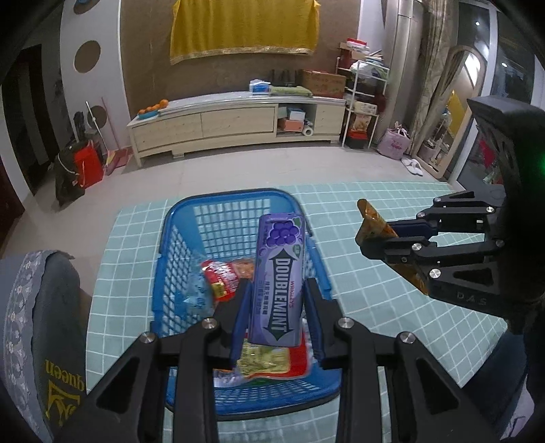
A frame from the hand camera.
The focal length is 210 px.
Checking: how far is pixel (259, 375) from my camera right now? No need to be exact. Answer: About 0.21 m.
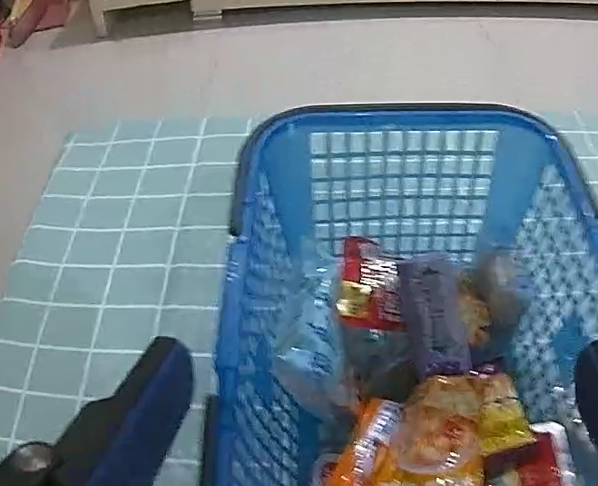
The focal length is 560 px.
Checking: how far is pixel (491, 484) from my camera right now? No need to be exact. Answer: About 0.25 m.
